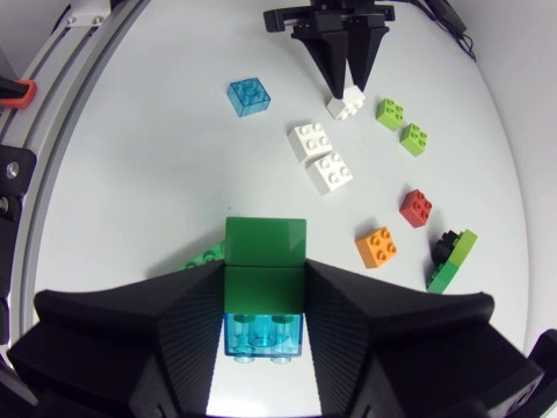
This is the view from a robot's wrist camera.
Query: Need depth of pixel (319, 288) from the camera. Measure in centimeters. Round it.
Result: 8 cm
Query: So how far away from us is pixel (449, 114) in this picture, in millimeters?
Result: 398 mm
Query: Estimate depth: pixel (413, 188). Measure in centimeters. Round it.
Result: 31 cm
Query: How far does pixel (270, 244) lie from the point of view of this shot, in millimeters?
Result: 100 mm
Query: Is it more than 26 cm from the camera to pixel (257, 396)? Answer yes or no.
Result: No
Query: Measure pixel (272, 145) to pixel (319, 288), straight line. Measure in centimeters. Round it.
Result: 20 cm
